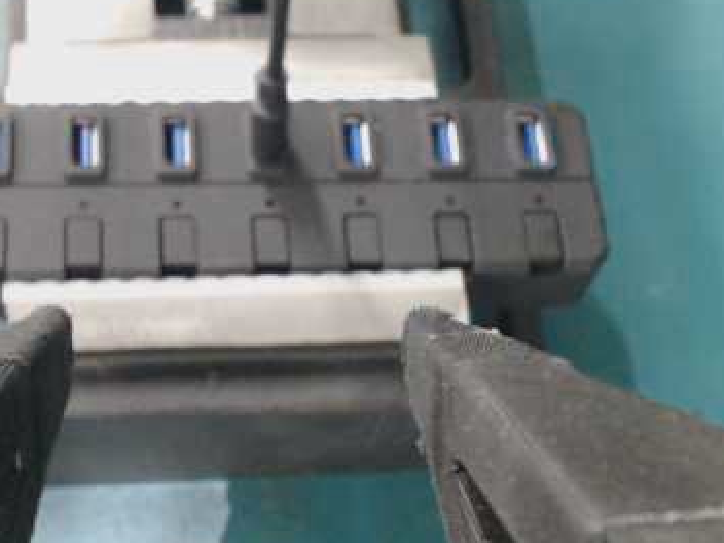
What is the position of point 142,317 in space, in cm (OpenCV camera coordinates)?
(-4.7, 1.0, 28.2)

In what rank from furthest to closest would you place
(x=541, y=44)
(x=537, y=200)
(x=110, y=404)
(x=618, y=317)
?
(x=541, y=44) → (x=618, y=317) → (x=537, y=200) → (x=110, y=404)

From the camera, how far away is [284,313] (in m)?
0.287

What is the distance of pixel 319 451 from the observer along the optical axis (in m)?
0.313

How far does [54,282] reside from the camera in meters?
0.283

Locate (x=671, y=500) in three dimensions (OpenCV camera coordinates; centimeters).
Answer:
(2.0, 1.5, 8.8)

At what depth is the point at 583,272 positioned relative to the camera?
30.6cm

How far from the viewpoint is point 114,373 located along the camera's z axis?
282mm

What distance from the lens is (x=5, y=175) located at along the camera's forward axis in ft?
0.947

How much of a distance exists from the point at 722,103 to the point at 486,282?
0.420ft

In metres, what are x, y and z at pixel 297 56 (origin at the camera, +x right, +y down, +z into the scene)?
(-0.015, -0.051, 0.318)

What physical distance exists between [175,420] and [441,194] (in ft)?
0.258

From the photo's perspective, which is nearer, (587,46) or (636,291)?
(636,291)

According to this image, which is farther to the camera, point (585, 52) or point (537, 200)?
point (585, 52)

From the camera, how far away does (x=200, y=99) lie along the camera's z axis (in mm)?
310

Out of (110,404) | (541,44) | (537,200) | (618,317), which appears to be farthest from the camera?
(541,44)

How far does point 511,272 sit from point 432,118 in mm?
42

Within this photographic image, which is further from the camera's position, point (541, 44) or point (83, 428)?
point (541, 44)

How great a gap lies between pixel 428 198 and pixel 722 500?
0.721 ft

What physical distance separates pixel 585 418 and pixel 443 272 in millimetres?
191

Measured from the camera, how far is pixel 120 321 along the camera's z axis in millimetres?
281

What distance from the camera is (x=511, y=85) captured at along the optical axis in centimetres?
38.8

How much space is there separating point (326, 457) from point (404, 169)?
0.231 feet
